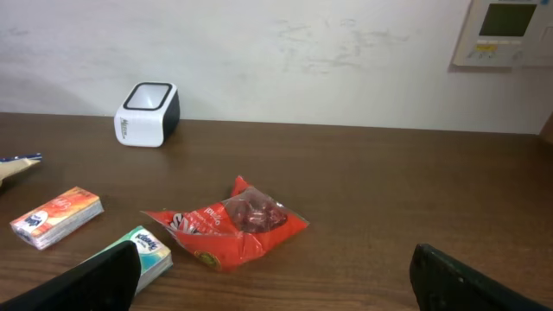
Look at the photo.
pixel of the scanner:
x=148, y=114
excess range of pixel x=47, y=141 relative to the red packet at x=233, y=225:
22 cm.
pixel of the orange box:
x=56, y=215
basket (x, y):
No basket in this image.
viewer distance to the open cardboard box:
Can't see any open cardboard box.
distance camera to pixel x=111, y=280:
8 cm.
